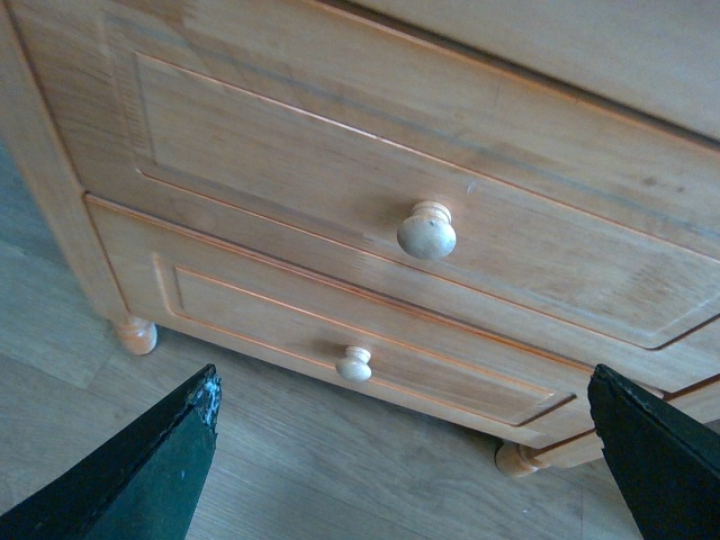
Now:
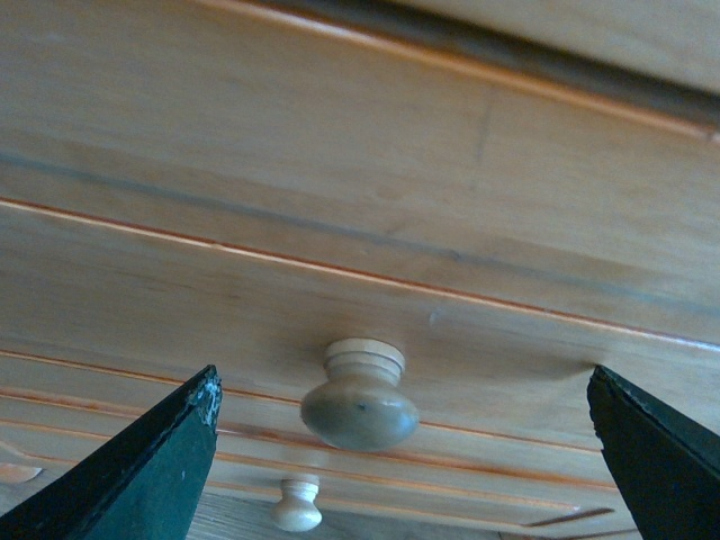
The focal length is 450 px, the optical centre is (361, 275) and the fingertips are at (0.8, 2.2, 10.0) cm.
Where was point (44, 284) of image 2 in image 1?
[287, 153]
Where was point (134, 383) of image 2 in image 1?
[290, 234]
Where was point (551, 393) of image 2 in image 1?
[528, 252]
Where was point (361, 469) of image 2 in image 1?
[405, 331]
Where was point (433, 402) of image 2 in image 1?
[462, 258]
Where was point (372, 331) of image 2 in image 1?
[438, 196]
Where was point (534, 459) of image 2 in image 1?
[520, 325]
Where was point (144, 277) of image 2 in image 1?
[337, 152]
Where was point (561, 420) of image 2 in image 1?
[534, 279]
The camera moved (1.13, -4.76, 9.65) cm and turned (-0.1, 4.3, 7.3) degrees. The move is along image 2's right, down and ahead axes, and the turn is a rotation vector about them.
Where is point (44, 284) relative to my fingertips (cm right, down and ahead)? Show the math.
Match in image 1: (287, 153)
Lens distortion: small
With the camera's turn undone = (287, 153) rotated by (0.1, -4.3, -7.3) degrees = (237, 163)
Parallax in x = 237 - 44 = 193 px
Pixels from centre = 237 - 361 = -124 px
Depth = (focal length * move right - pixels from centre * move ahead) / parallax = (450 * 1.13 - (-124) * 9.65) / 193 = (508.5 - (-1196.6)) / 193 = 1705.1 / 193 = 8.8 cm
Right of the camera = (x - centre x) * depth / focal length = (44 - 361) * 8.8 / 450 = -6.2 cm
Down from the camera = (y - centre y) * depth / focal length = (284 - 275) * 8.8 / 450 = 0.2 cm
Offset = (right, down, depth) - fingertips = (-6.2, 0.2, 8.8) - (0.8, 2.2, 10.0) = (-7.0, -2.0, -1.2) cm
Would the fingertips close on that exact spot? no
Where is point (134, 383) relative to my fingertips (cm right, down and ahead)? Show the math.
Match in image 1: (290, 234)
Lens distortion: small
With the camera's turn undone = (290, 234) rotated by (0.1, -4.3, -7.3) degrees = (250, 244)
Parallax in y = 244 - 383 = -139 px
Pixels from centre = 244 - 275 = -31 px
Depth = (focal length * move down - pixels from centre * move ahead) / parallax = (450 * (-4.76) - (-31) * 9.65) / (-139) = (-2142 - (-299.15)) / (-139) = -1842.85 / (-139) = 13.3 cm
Right of the camera = (x - centre x) * depth / focal length = (134 - 361) * 13.3 / 450 = -6.7 cm
Down from the camera = (y - centre y) * depth / focal length = (383 - 275) * 13.3 / 450 = 3.2 cm
Offset = (right, down, depth) - fingertips = (-6.7, 3.2, 13.3) - (0.8, 2.2, 10.0) = (-7.5, 1.0, 3.3) cm
Would the fingertips close on that exact spot? no
